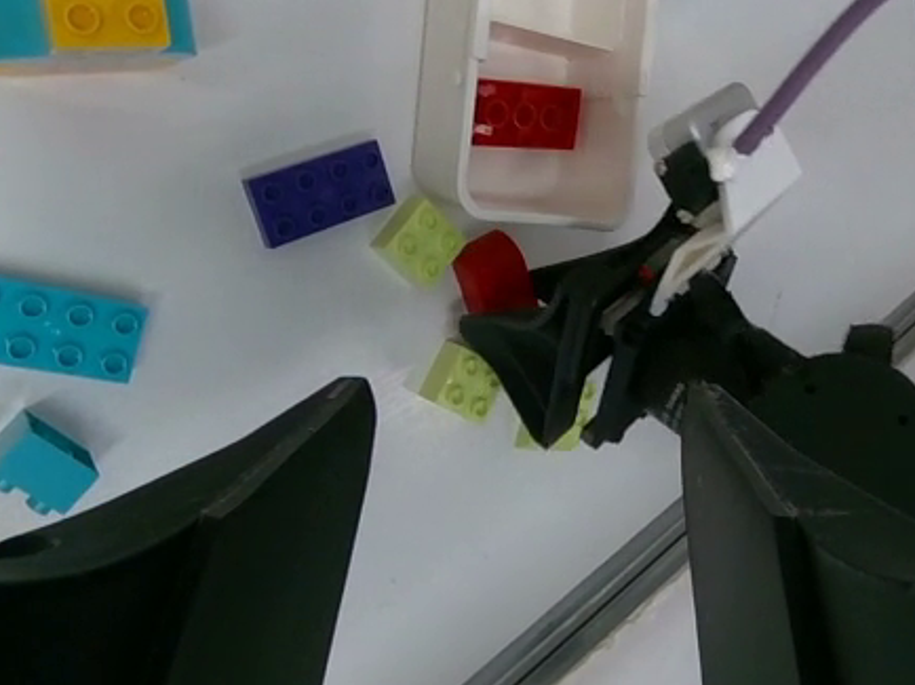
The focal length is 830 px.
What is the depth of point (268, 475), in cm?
9.8
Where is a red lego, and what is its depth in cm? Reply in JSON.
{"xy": [519, 114], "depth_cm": 41.5}
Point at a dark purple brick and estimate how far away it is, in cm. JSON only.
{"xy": [323, 192], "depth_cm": 37.2}
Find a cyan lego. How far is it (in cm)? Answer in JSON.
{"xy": [9, 321], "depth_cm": 30.0}
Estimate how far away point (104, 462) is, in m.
0.343
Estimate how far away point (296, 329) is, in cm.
38.3
